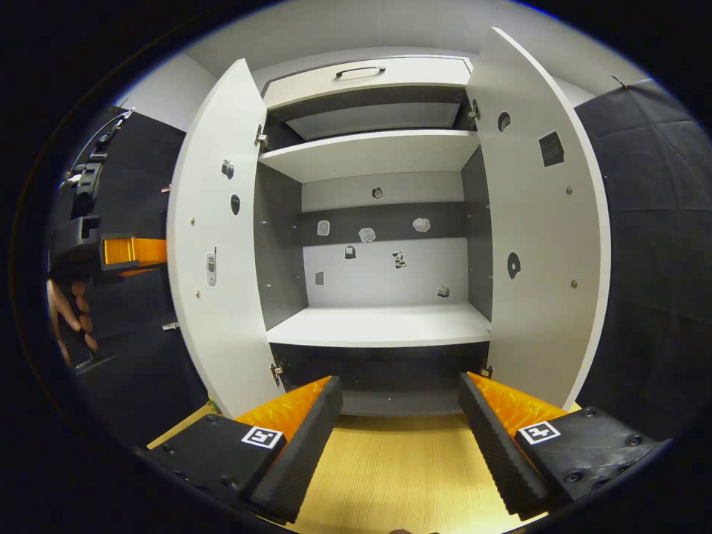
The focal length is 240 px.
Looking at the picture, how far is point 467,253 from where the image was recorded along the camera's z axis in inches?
23.87

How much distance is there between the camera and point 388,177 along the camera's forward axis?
635mm

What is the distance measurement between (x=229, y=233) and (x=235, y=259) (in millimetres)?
55

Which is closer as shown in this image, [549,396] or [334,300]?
[549,396]

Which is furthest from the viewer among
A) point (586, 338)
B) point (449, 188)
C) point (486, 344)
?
point (449, 188)

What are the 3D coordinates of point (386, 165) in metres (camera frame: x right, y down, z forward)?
(0.071, -0.304, 0.568)

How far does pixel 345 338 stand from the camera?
45.5cm

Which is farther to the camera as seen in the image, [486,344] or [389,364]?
[389,364]

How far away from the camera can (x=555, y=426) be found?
45mm

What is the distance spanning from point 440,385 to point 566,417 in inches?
21.15

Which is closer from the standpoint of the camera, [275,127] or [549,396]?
[549,396]

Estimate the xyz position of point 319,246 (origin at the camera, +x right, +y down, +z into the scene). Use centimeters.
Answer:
(-11.0, -6.8, 69.6)

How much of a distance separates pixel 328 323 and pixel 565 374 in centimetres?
48.5

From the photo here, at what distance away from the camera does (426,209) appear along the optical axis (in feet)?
2.034

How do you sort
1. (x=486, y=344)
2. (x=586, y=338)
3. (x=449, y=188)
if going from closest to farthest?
(x=586, y=338)
(x=486, y=344)
(x=449, y=188)

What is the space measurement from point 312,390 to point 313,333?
375 mm

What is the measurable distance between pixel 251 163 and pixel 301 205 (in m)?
0.280

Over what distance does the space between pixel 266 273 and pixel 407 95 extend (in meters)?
0.577

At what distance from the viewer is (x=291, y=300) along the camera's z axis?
623mm

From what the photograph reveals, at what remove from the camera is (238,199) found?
0.403m

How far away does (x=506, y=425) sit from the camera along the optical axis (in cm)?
6.7

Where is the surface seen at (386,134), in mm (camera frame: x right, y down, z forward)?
(49, -298, 402)

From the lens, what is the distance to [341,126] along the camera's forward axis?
604 mm
